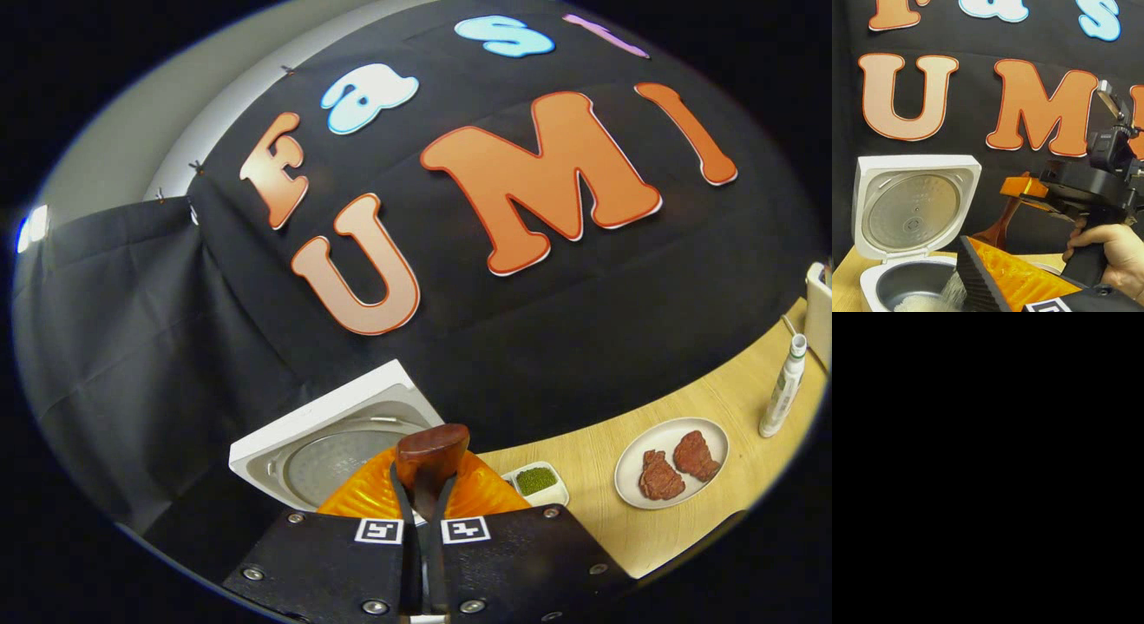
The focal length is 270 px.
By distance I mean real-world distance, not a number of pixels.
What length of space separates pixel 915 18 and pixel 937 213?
650 mm

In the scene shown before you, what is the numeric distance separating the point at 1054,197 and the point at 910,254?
0.944 ft

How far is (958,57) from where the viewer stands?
722mm

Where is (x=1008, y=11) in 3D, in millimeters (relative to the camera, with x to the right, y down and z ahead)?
(101, -490, 709)

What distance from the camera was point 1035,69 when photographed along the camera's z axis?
0.75 meters

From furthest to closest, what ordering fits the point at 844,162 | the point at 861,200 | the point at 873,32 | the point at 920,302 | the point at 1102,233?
the point at 844,162 > the point at 873,32 > the point at 920,302 > the point at 861,200 > the point at 1102,233

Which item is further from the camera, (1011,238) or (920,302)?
(1011,238)

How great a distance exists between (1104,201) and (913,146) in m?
0.66

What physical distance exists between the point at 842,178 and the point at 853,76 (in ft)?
1.33

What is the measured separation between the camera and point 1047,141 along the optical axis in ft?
2.64

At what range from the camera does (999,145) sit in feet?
2.58

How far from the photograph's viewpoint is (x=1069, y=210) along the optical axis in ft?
0.89

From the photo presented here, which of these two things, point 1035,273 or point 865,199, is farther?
point 865,199

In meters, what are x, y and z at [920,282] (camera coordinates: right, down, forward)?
(-0.112, 0.289, 0.464)

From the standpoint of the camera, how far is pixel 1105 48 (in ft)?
2.47

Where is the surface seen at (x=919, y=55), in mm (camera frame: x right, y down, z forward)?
(-187, -338, 709)

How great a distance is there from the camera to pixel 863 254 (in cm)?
35.7

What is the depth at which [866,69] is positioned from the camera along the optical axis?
69.5cm

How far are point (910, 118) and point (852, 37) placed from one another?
1.175 feet

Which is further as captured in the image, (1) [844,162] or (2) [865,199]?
(1) [844,162]

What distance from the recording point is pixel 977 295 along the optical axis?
0.375 feet

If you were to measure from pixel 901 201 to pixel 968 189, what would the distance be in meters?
0.12

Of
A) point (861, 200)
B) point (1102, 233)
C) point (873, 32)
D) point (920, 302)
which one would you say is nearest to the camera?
point (1102, 233)
